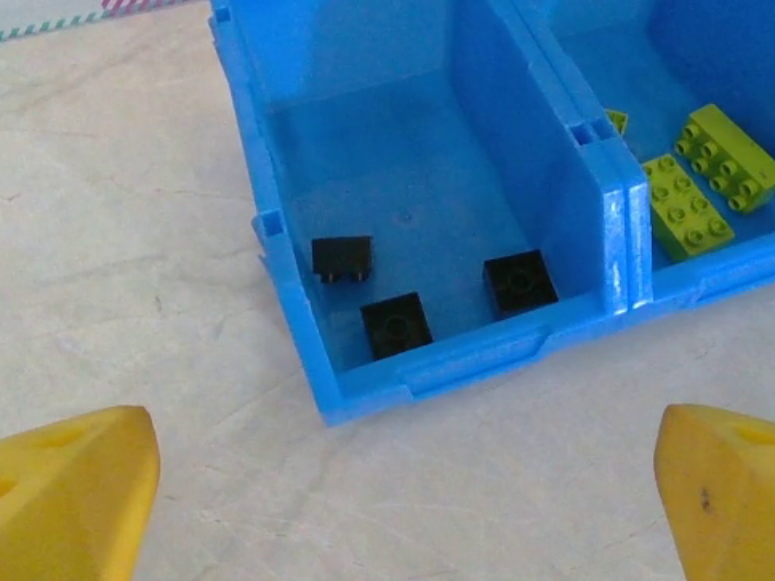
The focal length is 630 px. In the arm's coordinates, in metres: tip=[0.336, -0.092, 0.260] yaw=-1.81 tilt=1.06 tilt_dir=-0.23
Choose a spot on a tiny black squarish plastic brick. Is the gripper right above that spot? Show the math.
Tiny black squarish plastic brick: pixel (396, 322)
Going straight down, the gripper lands at: (413, 575)
Gap right in the image: about -0.006 m
Gap up in the image: about 0.114 m
Image right, in the arm's axes = (cos(yaw), sin(yaw)) = (cos(-1.81), sin(-1.81)) = (-0.237, -0.972)
Image up, in the arm's axes = (-sin(yaw), cos(yaw)) = (0.972, -0.237)
Move = gap right * image right + gap up * image up = -0.006 * (-0.237, -0.972) + 0.114 * (0.972, -0.237) = (0.112, -0.021) m
New position = tip + move = (0.336, -0.092) + (0.112, -0.021) = (0.448, -0.113) m
Length of the move = sqrt(0.112^2 + (-0.021)^2) = 0.114 m
Lined up (within 0.02 m)? 0.114 >= 0.02, so no
